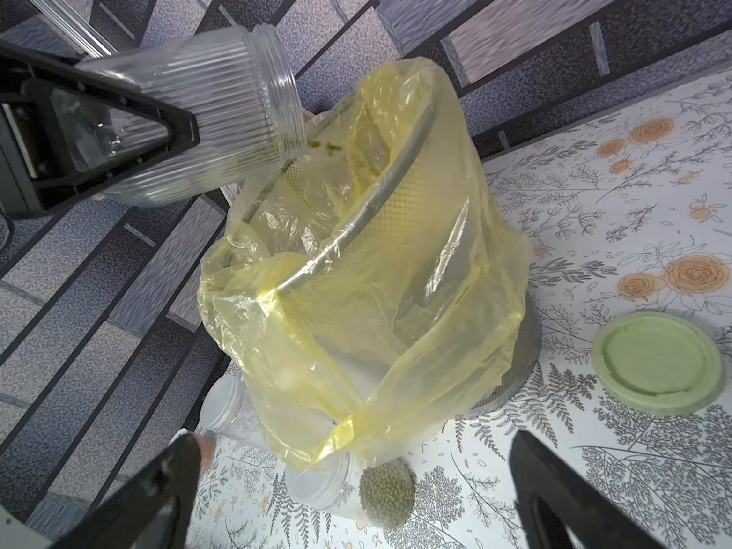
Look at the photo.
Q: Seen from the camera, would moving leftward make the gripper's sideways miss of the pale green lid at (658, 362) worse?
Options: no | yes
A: yes
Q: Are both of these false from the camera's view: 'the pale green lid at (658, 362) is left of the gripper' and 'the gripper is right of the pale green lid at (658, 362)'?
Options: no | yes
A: yes
